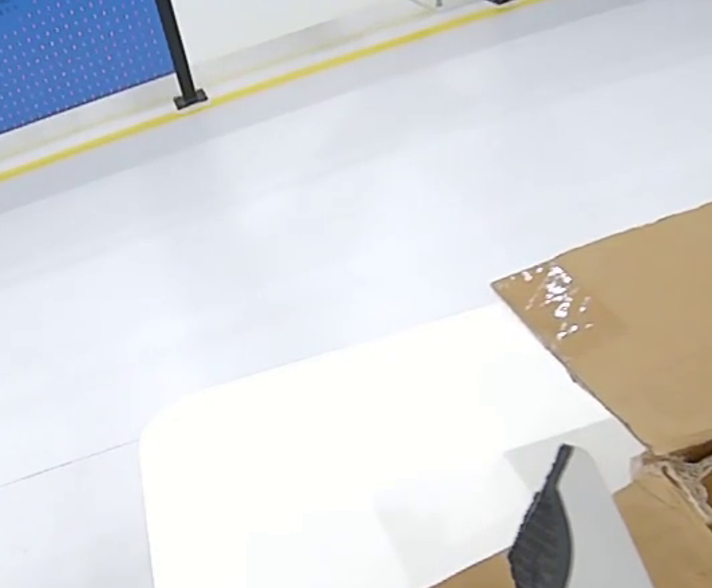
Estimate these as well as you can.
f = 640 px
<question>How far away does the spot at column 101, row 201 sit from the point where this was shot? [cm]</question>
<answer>Roughly 224.8 cm.</answer>
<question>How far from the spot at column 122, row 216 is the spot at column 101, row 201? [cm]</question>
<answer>Roughly 16.3 cm.</answer>
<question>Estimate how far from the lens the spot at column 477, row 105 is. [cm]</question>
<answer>Roughly 241.6 cm.</answer>
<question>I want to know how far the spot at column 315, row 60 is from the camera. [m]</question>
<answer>Roughly 2.940 m.</answer>
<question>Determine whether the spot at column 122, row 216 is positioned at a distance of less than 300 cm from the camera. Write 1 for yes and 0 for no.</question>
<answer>1</answer>
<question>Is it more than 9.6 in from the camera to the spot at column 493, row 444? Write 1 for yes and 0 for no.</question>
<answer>1</answer>
